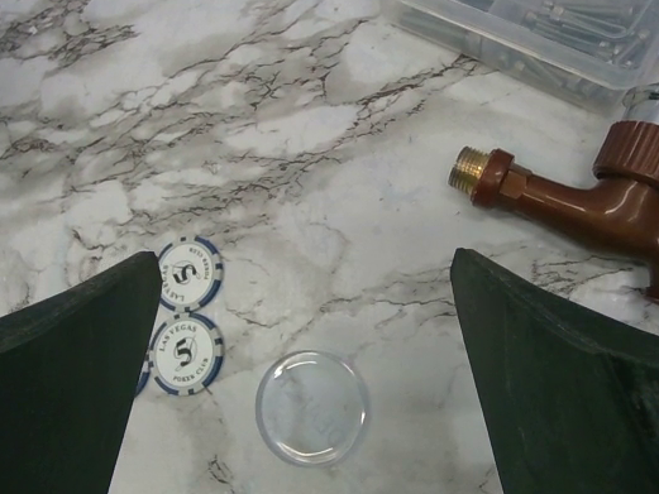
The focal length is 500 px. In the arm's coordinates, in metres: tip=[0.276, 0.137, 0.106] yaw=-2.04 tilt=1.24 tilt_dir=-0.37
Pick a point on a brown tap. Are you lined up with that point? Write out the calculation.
Brown tap: at (654, 158)
Where the gripper would land if lowered vertically: (367, 306)
Error right in the image ≈ 0.119 m
Error up in the image ≈ 0.044 m
Image right, in the arm's axes = (cos(yaw), sin(yaw)) = (cos(-2.04), sin(-2.04)) = (-0.452, -0.892)
Image up, in the arm's axes = (-sin(yaw), cos(yaw)) = (0.892, -0.452)
Move = error right × image right + error up × image up = 0.119 × (-0.452, -0.892) + 0.044 × (0.892, -0.452) = (-0.015, -0.126) m
Goal = tip + move = (0.276, 0.137) + (-0.015, -0.126) = (0.261, 0.011) m
Distance to move = √((-0.015)² + (-0.126)²) = 0.127 m
Lined up (within 0.02 m)? 0.127 ≥ 0.02, so no
